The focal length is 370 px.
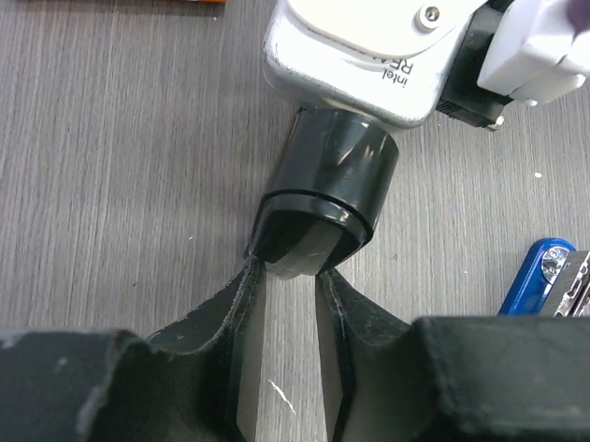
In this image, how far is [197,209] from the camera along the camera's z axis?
233 mm

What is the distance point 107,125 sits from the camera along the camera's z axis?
23.4 centimetres

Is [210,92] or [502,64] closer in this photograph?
[502,64]

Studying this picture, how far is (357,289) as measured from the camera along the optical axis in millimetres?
239

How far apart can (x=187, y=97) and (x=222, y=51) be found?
0.041m

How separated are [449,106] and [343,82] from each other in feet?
0.083

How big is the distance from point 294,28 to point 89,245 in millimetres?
198

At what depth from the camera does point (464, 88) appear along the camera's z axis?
0.266 ft

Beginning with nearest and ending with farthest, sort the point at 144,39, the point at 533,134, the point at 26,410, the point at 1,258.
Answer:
the point at 26,410 → the point at 1,258 → the point at 144,39 → the point at 533,134

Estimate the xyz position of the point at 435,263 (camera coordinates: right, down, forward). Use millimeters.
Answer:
(95, 29, 248)

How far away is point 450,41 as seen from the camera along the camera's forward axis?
7.7 cm

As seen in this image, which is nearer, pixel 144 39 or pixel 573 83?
pixel 573 83

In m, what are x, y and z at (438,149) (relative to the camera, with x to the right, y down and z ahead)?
(0.104, -0.051, 0.263)

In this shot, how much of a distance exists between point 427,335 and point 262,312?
10.3 cm

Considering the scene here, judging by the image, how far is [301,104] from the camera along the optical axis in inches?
3.73

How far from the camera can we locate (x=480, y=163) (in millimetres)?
265

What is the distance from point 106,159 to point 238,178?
8.4 centimetres

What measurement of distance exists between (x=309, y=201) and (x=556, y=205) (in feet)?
0.876

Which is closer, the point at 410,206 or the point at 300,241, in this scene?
the point at 300,241

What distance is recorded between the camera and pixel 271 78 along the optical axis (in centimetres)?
8.6

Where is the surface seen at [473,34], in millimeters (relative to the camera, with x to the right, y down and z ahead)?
(38, -40, 78)

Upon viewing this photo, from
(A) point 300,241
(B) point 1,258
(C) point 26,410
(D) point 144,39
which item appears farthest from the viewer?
(D) point 144,39

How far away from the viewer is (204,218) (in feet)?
0.765
